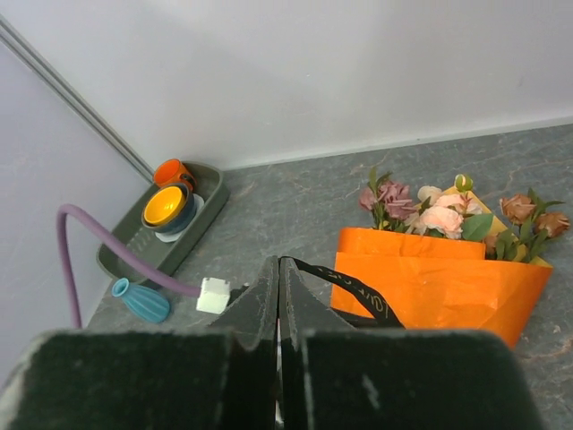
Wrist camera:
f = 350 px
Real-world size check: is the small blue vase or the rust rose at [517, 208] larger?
the small blue vase

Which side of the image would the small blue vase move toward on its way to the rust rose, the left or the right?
right

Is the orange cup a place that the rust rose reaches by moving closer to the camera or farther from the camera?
farther

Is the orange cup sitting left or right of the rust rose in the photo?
left

